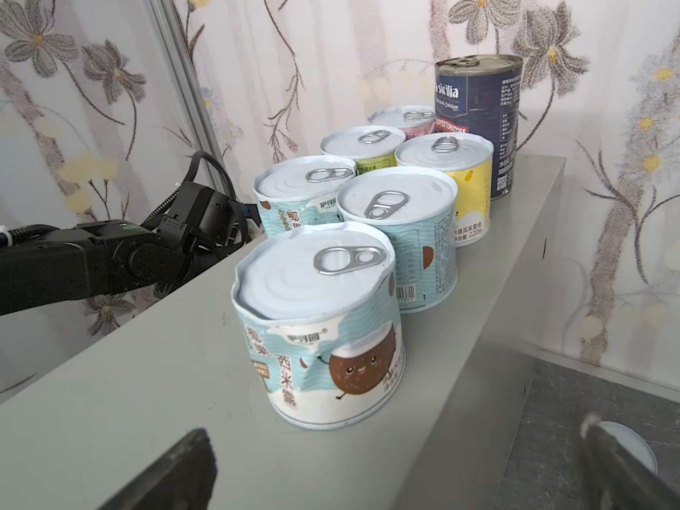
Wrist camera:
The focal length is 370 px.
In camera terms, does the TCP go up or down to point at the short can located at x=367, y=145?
Up
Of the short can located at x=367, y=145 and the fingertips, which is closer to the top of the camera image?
The short can located at x=367, y=145
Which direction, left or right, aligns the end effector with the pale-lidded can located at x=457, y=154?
Right
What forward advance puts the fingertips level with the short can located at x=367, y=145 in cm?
25.2 centimetres
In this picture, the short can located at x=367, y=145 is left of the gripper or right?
Left
